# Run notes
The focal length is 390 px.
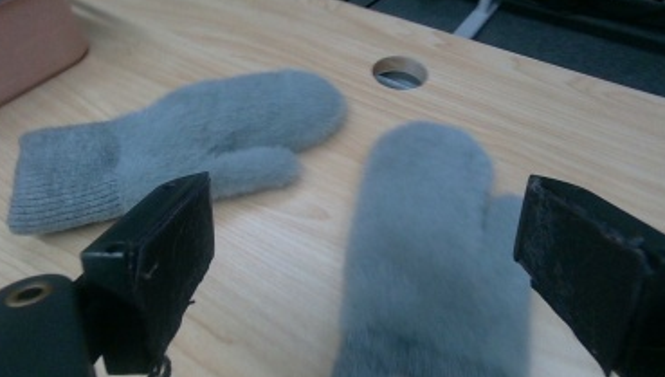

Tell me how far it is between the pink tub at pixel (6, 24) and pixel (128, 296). 13.7in
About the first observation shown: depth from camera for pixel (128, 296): 2.5in
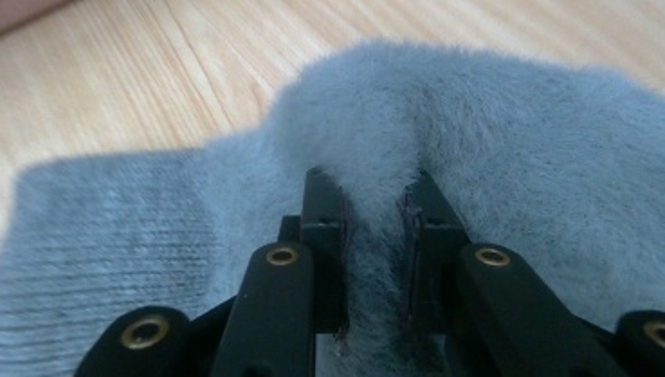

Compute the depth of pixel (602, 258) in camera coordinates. 4.0in
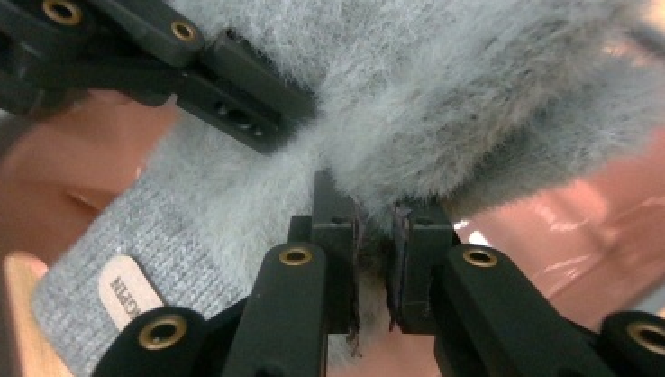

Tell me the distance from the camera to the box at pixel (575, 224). 8.0in
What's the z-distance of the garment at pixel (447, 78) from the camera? 2.9in
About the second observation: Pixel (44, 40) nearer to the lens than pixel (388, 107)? nope
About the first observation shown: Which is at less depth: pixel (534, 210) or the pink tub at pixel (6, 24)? pixel (534, 210)
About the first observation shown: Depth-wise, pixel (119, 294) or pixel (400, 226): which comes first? pixel (119, 294)
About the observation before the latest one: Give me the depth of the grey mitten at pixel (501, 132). 4.7in
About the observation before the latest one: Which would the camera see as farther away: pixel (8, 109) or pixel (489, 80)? pixel (8, 109)
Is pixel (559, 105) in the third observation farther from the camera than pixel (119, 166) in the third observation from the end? nope
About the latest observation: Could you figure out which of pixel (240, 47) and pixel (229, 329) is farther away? pixel (240, 47)
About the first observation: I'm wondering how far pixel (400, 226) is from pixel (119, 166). 7.0in
